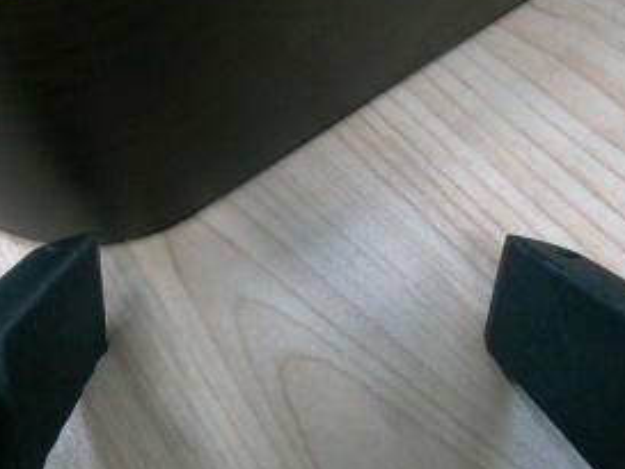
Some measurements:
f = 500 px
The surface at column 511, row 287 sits 8.8 cm from the camera.
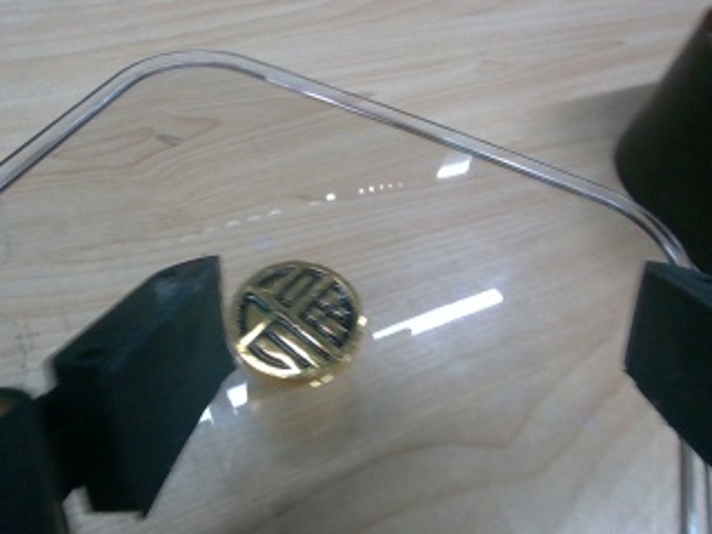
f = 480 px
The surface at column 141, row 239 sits 16.9 cm from the camera.
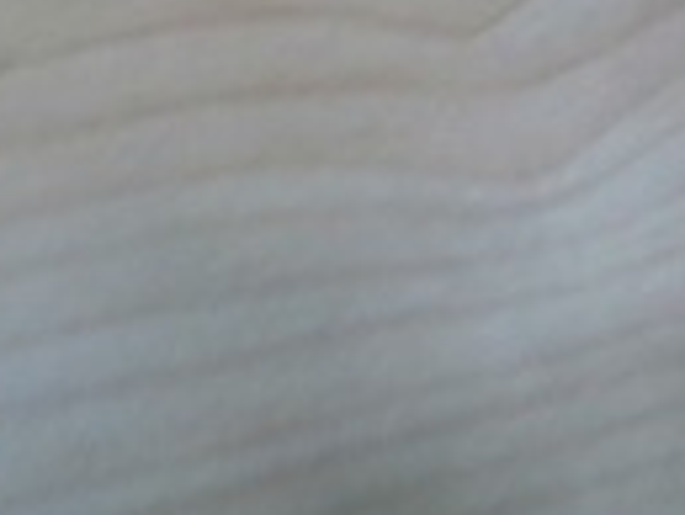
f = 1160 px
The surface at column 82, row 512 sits 12.4 cm from the camera.
